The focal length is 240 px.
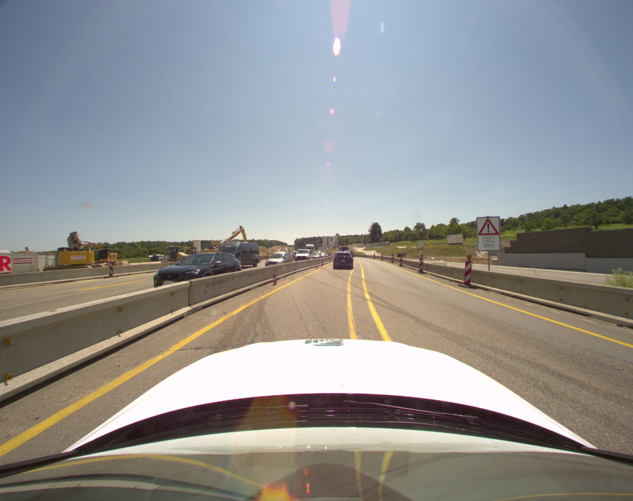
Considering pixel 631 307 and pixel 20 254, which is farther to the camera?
pixel 20 254

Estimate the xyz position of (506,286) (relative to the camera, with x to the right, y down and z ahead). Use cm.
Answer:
(687, 138, 880)

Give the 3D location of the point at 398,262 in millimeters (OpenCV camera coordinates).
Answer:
(10586, 1842, 32204)

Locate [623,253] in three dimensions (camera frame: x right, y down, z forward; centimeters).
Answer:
(3158, 43, 2469)

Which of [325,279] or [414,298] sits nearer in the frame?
[414,298]

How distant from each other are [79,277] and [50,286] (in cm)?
304

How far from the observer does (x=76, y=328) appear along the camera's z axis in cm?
318

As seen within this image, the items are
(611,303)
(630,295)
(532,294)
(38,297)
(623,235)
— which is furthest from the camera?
(623,235)

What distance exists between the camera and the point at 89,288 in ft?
39.0

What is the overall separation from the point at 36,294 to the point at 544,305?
19324 millimetres

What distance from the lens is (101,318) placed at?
3.56m

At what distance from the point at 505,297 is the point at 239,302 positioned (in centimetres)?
870

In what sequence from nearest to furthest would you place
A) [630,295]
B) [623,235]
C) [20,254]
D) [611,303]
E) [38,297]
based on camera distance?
[630,295] < [611,303] < [38,297] < [623,235] < [20,254]

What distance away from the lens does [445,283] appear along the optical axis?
38.0 ft

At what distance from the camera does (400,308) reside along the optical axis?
6303 mm

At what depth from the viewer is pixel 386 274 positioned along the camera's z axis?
1627cm

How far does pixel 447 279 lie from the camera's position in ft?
45.0

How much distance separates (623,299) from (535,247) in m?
36.8

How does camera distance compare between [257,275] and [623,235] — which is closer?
[257,275]

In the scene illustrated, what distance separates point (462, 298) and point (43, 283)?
22.1m

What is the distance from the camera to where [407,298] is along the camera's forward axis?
7.51 metres

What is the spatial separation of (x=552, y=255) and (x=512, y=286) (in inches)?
1270

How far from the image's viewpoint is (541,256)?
32.1 meters
